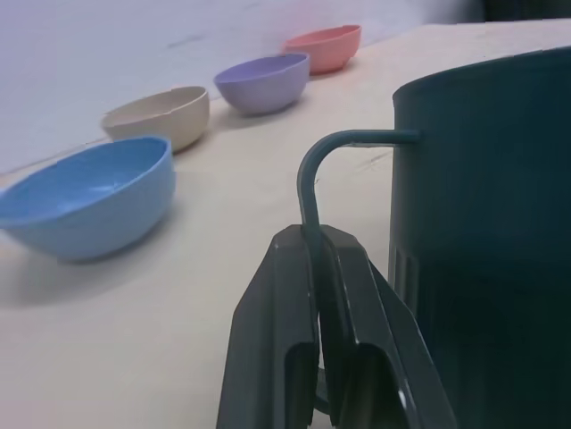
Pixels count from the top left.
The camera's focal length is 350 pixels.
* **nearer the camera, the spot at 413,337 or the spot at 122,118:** spot at 413,337
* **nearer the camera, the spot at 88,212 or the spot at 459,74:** spot at 459,74
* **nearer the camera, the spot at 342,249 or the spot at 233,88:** spot at 342,249
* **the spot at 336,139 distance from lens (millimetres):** 94
